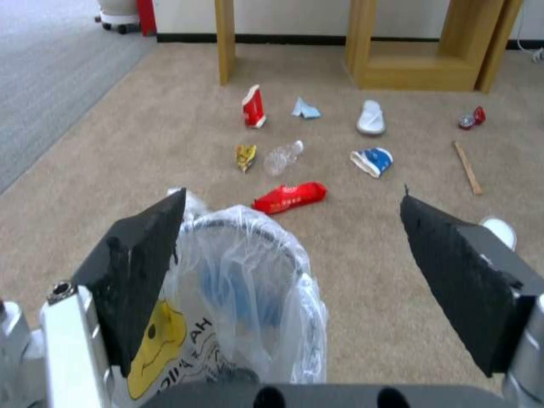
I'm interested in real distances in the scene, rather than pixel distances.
Give an estimate of the distance between the spot at (319,72) and the spot at (346,304).
Estimated: 1.153 meters.
Give an estimate of the distance between the spot at (450,145) and the spot at (19,217).
Estimated: 1.422 meters.
Give an estimate of the distance between the spot at (451,344) and the spot at (283,241).
Estimated: 0.423 meters.
